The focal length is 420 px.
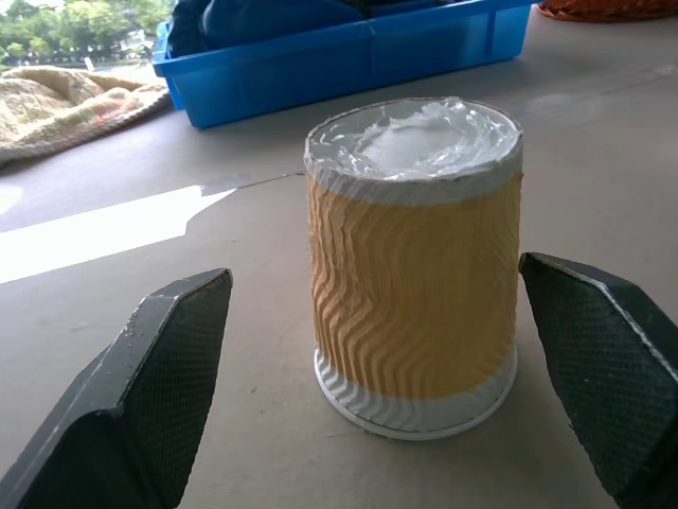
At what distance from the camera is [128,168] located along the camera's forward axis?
31.1 centimetres

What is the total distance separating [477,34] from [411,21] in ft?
0.236

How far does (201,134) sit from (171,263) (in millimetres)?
181

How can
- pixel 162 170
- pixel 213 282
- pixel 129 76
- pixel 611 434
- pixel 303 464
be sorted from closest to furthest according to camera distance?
pixel 611 434, pixel 213 282, pixel 303 464, pixel 162 170, pixel 129 76

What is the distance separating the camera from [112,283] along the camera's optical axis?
19.9cm

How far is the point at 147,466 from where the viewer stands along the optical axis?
0.201 ft

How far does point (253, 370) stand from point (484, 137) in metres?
0.103

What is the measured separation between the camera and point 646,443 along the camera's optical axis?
0.061 metres

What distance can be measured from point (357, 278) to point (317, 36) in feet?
0.954

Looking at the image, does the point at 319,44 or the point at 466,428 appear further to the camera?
the point at 319,44

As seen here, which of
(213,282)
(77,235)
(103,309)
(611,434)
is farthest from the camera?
(77,235)

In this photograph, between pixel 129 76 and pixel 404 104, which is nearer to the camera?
pixel 404 104

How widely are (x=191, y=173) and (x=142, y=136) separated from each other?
0.111 meters

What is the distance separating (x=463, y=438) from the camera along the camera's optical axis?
11.5 centimetres

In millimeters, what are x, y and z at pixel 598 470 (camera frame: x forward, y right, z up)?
(71, 45, -36)

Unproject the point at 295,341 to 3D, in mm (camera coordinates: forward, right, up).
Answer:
(151, -16, -30)

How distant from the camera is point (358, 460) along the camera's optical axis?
4.45 inches

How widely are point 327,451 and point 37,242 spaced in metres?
0.224

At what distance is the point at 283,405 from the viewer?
130 mm

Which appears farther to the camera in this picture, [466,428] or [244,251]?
[244,251]

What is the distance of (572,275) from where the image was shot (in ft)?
0.263

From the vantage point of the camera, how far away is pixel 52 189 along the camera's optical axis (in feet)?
0.986

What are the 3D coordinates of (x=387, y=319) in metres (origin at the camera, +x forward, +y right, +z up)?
(0.104, 0.012, -0.015)
